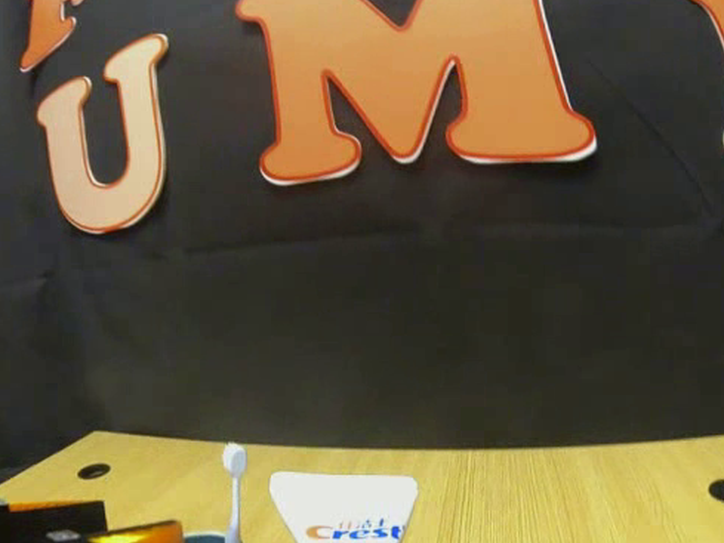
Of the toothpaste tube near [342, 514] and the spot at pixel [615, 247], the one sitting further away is the spot at pixel [615, 247].
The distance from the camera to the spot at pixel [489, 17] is 44.1 centimeters.
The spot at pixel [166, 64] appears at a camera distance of 57.8 centimeters.
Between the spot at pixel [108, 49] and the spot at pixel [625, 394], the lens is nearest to the spot at pixel [625, 394].
